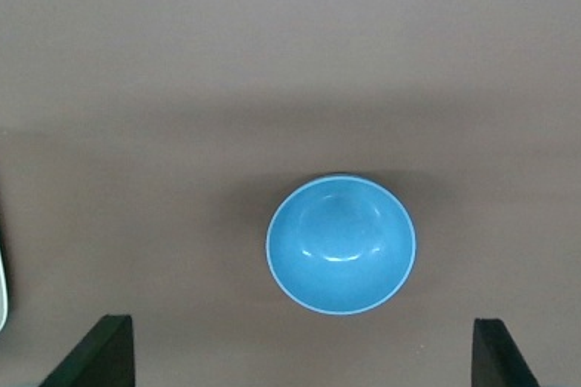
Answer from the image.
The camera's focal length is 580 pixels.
Along the approach axis, how far is the blue bowl at (343, 240) ahead of the jaws? Reply in plain English. -> The blue bowl at (343, 240) lies ahead of the gripper tips, along the gripper axis, by 38.9 centimeters.
Measure the sideways offset of the blue bowl at (343, 240) from the jaws. Reply in plain English. -> In the left-right direction, the blue bowl at (343, 240) is displaced from the claw by 1.0 centimeters to the right.
